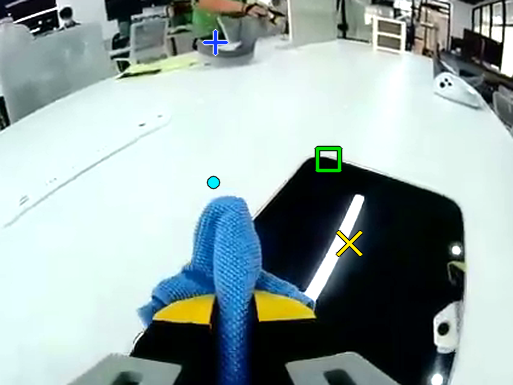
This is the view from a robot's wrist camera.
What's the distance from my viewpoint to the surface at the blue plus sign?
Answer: About 128.8 cm.
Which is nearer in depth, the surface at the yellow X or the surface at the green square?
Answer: The surface at the yellow X.
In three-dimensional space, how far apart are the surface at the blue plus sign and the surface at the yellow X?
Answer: About 147.1 cm.
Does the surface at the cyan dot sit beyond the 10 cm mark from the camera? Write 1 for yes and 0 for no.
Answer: 1
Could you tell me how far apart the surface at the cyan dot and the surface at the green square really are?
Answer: About 11.1 cm.
